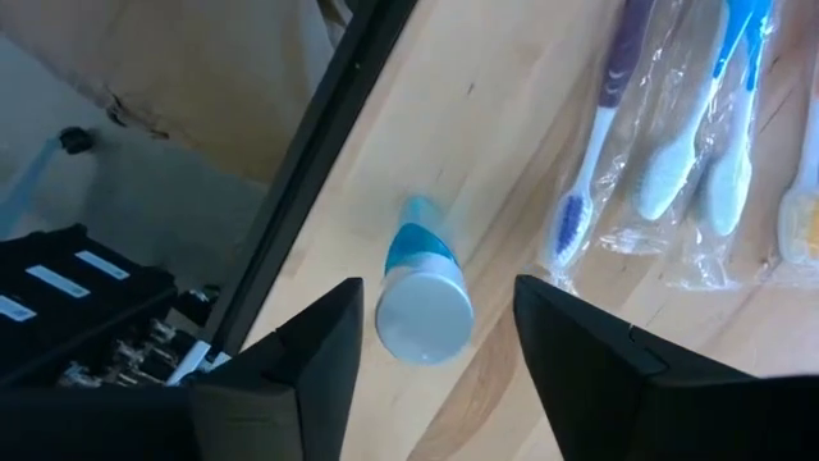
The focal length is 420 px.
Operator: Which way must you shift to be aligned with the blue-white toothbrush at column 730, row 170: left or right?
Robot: Right
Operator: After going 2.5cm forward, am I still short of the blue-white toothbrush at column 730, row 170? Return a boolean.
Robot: True
